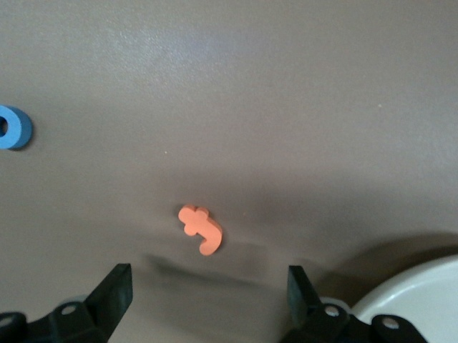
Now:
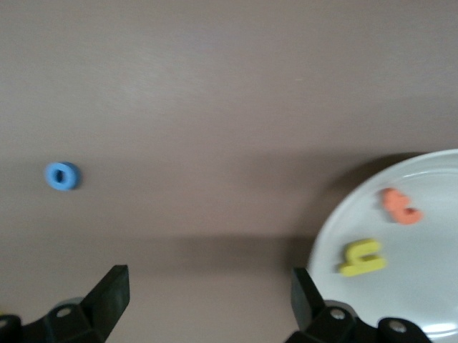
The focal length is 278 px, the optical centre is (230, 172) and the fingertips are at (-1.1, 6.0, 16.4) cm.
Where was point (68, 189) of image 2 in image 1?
[11, 149]
